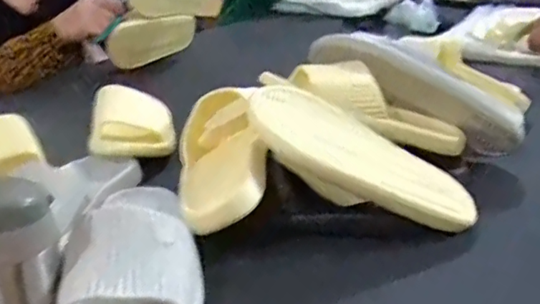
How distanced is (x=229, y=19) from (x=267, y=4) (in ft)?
0.800

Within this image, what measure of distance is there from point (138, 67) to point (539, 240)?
83.1 cm

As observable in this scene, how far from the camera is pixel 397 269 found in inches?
26.50

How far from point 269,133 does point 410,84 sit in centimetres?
24.9

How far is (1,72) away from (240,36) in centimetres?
91.2

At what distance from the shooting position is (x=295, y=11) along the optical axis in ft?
5.590

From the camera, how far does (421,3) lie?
5.296 ft

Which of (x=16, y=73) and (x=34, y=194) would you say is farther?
(x=16, y=73)

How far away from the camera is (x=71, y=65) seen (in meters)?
1.090

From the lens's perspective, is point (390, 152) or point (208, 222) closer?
point (208, 222)

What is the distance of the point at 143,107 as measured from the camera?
30.61 inches

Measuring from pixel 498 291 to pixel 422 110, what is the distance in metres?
0.245

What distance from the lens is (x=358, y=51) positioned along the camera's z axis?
71.5 centimetres

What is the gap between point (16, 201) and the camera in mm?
424

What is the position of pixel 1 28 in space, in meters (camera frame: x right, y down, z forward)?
(-0.612, -0.281, 1.306)

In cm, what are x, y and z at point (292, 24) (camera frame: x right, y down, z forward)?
(6.9, -38.8, 174.4)

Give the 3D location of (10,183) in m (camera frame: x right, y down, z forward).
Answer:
(-0.193, 0.023, 0.426)

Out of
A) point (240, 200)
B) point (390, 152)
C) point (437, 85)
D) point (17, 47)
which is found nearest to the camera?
point (240, 200)

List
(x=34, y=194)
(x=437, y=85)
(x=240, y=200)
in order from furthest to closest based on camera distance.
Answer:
(x=437, y=85), (x=240, y=200), (x=34, y=194)

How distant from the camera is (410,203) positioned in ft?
1.782

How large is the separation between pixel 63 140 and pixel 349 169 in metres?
0.775

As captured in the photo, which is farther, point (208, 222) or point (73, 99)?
point (73, 99)

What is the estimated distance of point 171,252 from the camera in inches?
18.32
